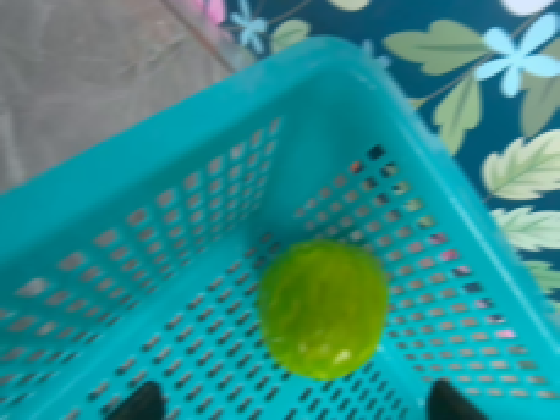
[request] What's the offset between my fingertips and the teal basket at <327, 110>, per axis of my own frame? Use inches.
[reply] right: 0.5 / up: 3.0 / forward: 3.2
